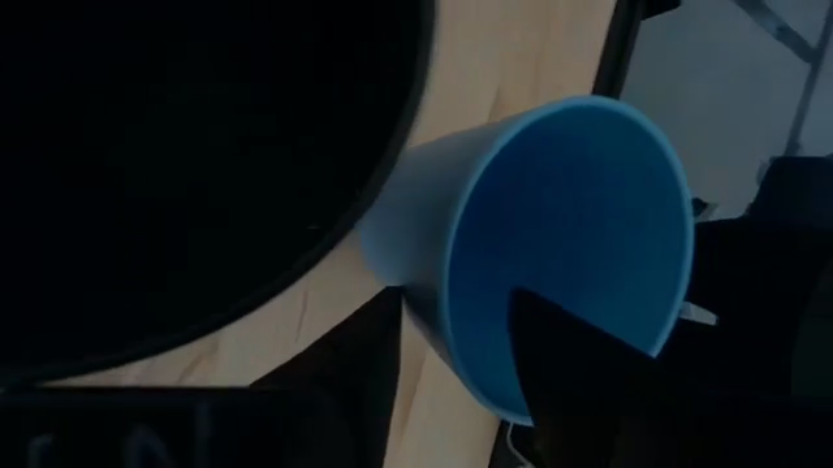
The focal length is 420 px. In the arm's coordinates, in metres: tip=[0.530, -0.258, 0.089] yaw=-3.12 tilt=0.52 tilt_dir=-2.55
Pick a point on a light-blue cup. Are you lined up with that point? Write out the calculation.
Light-blue cup: at (536, 203)
Where the gripper would land: (359, 269)
Offset right in the image ≈ 0.045 m
Offset up in the image ≈ 0.029 m
Image right, in the arm's axes = (cos(yaw), sin(yaw)) = (cos(-3.12), sin(-3.12)) = (-1.000, -0.022)
Image up, in the arm's axes = (-sin(yaw), cos(yaw)) = (0.022, -1.000)
Move = offset right * image right + offset up * image up = 0.045 * (-1.000, -0.022) + 0.029 * (0.022, -1.000) = (-0.044, -0.030) m
Goal = tip + move = (0.530, -0.258) + (-0.044, -0.030) = (0.486, -0.288) m
Length of the move = sqrt((-0.044)^2 + (-0.030)^2) = 0.053 m
Lined up (within 0.02 m)? 0.053 >= 0.02, so no
